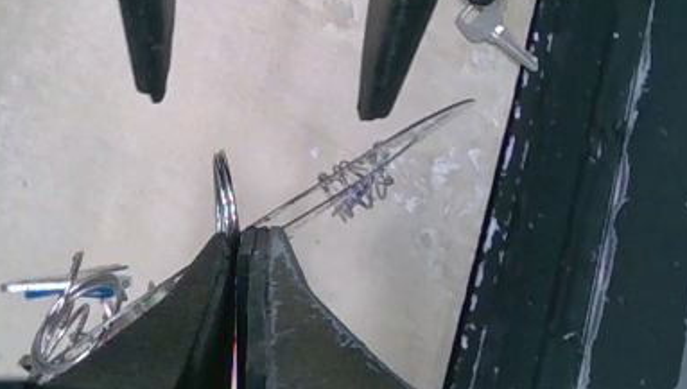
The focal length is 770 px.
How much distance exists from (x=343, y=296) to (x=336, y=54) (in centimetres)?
13.1

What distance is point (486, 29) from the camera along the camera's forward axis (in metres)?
0.44

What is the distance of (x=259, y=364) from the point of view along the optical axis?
8.5cm

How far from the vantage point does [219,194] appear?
397 mm

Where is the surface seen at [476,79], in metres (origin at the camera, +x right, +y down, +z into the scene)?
(0.074, -0.065, 0.433)

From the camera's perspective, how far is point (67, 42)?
40.8 centimetres

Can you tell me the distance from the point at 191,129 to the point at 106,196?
5.6 centimetres

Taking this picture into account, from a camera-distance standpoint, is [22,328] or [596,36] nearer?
[22,328]

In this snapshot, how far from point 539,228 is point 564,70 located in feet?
0.30

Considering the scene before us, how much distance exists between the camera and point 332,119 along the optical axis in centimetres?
41.9

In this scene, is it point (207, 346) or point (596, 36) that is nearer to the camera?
point (207, 346)

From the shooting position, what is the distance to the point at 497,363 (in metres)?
0.41

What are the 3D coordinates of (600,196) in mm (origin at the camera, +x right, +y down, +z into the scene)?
(137, 0, 426)

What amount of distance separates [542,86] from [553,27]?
36 millimetres

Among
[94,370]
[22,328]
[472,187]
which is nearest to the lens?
[94,370]

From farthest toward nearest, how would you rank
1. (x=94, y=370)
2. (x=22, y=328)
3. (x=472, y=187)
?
(x=472, y=187) → (x=22, y=328) → (x=94, y=370)

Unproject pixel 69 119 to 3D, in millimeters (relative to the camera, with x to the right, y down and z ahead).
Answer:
(-147, -40, 402)

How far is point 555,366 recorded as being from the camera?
1.342 feet

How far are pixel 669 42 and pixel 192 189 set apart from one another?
0.919ft

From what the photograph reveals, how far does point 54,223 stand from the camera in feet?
1.29

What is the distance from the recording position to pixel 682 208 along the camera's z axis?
0.43 metres

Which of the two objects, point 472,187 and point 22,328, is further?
point 472,187
